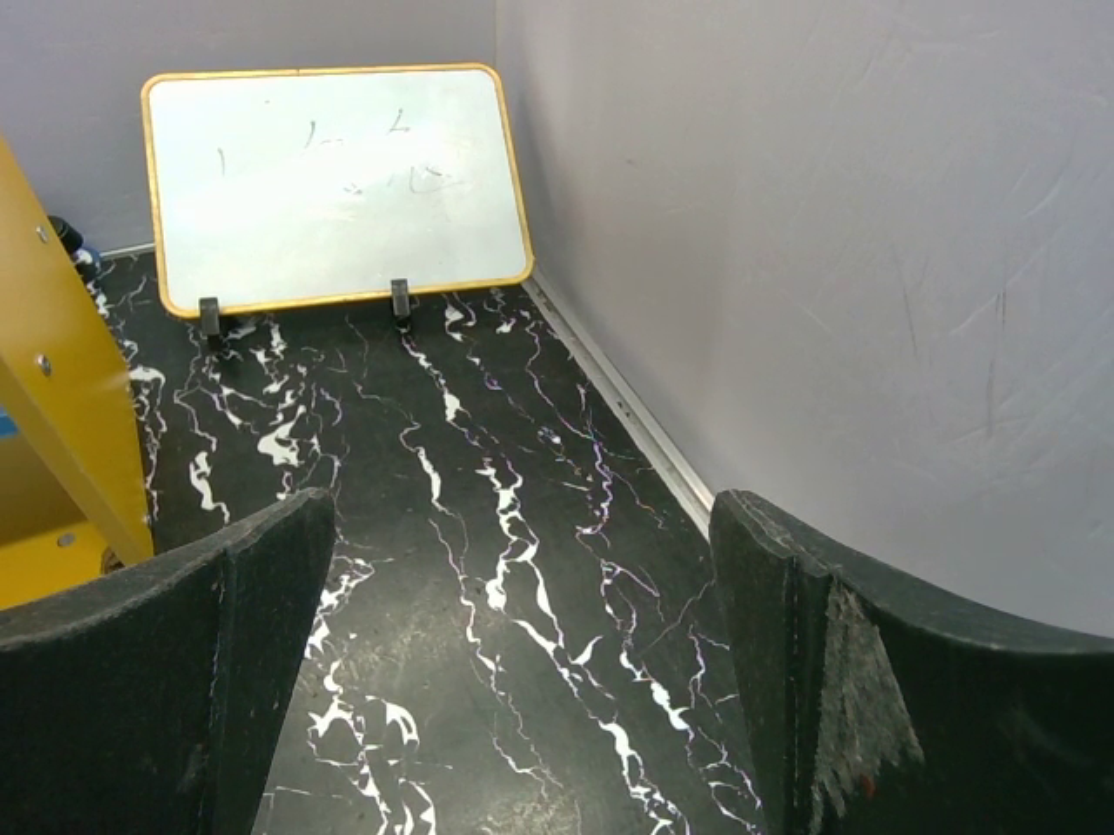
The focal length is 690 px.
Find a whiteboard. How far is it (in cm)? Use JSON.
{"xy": [310, 187], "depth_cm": 56.6}
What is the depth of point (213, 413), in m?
0.498
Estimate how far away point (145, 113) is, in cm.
54.8
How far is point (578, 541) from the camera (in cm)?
44.1
